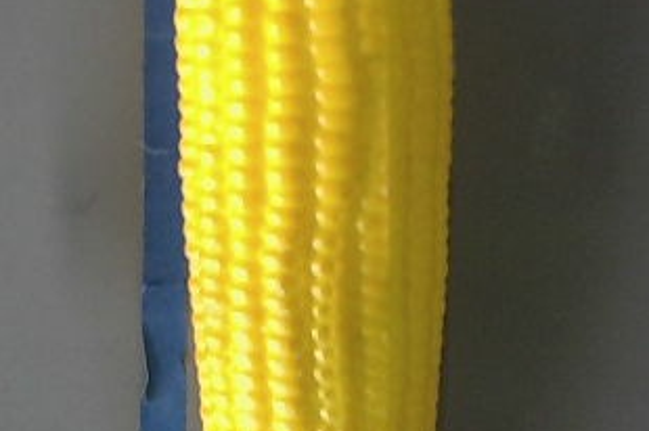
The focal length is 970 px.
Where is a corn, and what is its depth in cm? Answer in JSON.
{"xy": [310, 15], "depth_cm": 16.1}
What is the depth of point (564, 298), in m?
0.21
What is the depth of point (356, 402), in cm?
17.4
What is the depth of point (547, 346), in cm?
21.7
